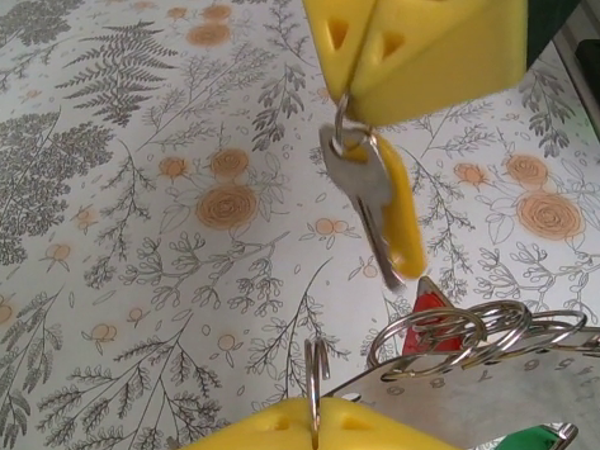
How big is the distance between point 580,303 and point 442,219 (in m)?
0.089

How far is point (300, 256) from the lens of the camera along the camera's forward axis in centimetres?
29.2

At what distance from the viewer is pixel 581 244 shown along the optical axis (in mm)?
289

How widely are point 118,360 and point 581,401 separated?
0.705ft

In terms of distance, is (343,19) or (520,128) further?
(520,128)

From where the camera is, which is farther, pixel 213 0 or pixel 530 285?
pixel 213 0

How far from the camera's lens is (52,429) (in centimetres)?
23.2

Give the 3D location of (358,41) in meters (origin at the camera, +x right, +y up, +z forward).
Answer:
(0.012, 0.037, 0.100)

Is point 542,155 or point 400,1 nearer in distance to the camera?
point 400,1

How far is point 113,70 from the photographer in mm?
430

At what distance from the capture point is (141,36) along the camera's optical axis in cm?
46.5

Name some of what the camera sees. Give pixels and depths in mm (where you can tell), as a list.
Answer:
- yellow key (400, 209)
- table (60, 317): 272 mm
- keyring (491, 383)

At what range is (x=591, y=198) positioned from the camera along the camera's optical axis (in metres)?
0.312

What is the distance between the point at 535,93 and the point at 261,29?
245mm

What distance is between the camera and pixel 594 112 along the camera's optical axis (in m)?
0.368

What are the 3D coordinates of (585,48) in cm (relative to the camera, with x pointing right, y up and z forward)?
(23.5, 14.5, 40.6)

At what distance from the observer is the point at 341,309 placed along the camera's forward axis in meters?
0.268

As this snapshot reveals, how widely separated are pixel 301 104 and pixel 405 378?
0.310m
